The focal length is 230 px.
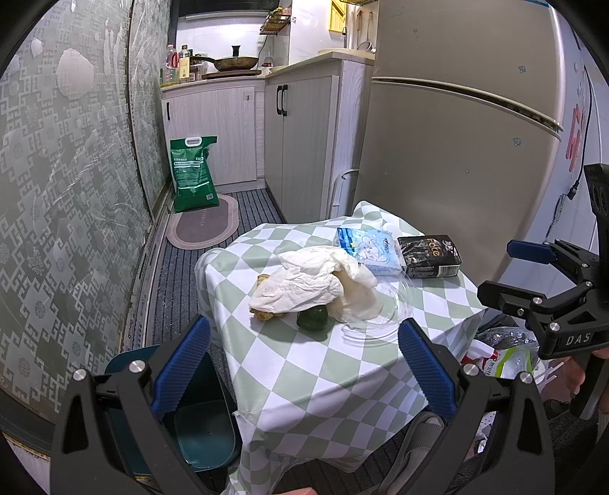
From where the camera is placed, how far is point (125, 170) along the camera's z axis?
0.600 m

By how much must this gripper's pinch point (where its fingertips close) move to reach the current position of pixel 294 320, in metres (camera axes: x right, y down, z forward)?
(-0.007, 0.026, 0.070)

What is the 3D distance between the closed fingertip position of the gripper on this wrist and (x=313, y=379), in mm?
64

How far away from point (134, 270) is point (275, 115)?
34.53 inches

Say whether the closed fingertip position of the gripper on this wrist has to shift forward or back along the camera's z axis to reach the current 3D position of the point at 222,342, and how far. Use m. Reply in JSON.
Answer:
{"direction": "forward", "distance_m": 0.040}

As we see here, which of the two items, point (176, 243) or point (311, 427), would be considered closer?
point (311, 427)

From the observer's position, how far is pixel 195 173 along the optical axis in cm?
114.6

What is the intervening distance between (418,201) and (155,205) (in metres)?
1.165

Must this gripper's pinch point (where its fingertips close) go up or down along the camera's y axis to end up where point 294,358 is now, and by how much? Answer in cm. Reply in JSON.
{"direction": "down", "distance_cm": 4.9}

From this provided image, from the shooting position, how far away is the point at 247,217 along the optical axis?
1189 millimetres

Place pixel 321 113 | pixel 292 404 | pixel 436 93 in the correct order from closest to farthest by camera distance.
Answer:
pixel 292 404 → pixel 436 93 → pixel 321 113

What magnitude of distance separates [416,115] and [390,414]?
446 mm

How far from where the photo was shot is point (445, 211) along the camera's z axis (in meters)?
0.329

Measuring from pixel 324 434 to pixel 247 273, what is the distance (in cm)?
17.9

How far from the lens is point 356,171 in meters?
0.580

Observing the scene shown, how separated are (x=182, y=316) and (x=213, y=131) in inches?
39.76

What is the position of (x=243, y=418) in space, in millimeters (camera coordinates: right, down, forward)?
(-41, 115, 127)

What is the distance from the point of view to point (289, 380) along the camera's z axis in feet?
0.504

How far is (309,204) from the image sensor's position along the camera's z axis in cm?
73.8

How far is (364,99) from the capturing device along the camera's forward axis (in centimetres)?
46.6

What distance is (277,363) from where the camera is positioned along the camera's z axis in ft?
0.546

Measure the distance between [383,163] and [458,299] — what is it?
0.337 m

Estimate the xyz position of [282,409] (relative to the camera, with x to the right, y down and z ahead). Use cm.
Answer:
(-1.3, 10.8, 13.4)

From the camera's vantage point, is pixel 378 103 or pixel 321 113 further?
pixel 321 113

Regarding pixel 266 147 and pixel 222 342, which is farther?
pixel 266 147

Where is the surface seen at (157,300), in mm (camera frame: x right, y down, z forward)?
(-532, 179, 728)

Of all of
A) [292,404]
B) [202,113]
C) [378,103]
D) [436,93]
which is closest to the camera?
[292,404]
